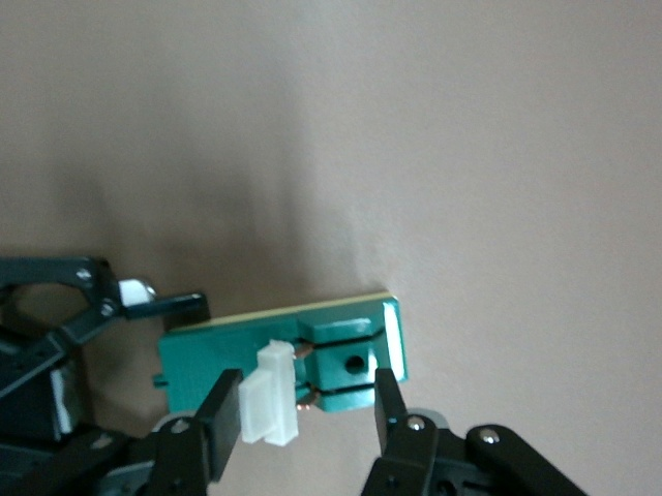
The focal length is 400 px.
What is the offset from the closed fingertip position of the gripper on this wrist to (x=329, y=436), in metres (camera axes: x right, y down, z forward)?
(0.008, 0.047, 0.064)

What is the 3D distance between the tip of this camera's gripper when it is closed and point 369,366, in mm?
33

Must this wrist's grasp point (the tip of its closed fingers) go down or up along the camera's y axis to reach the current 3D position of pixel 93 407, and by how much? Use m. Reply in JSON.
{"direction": "down", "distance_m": 0.027}

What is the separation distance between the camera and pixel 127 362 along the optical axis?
0.217 metres

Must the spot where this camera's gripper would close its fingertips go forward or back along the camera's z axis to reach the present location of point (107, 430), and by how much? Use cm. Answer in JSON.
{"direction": "back", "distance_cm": 5.3}

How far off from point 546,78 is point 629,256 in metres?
0.118

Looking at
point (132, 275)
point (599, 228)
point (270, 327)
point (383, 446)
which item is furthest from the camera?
point (599, 228)

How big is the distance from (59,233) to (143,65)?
0.101m

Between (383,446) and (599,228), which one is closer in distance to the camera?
(383,446)

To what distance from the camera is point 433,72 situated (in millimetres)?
227

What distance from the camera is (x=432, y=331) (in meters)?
0.231

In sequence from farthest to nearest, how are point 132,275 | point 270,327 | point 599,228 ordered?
1. point 599,228
2. point 132,275
3. point 270,327

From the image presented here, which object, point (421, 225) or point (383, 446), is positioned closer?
point (383, 446)

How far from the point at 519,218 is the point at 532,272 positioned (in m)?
0.033

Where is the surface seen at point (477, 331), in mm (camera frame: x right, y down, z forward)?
(84, 48, 233)

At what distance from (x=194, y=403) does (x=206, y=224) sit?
92mm

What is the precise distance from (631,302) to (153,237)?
282mm

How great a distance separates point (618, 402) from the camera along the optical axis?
0.791 feet

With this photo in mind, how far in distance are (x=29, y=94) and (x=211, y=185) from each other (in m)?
0.105

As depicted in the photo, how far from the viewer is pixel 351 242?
226mm

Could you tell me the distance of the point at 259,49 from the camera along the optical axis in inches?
8.61

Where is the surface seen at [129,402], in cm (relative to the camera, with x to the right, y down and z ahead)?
(-11.2, 8.4, 21.8)

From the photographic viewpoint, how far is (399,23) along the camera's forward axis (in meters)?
0.224

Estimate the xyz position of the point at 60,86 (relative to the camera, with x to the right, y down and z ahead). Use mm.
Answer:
(-145, -87, 211)

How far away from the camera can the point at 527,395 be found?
0.236m

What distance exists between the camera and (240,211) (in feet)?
0.723

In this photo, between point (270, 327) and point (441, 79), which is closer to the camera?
point (270, 327)
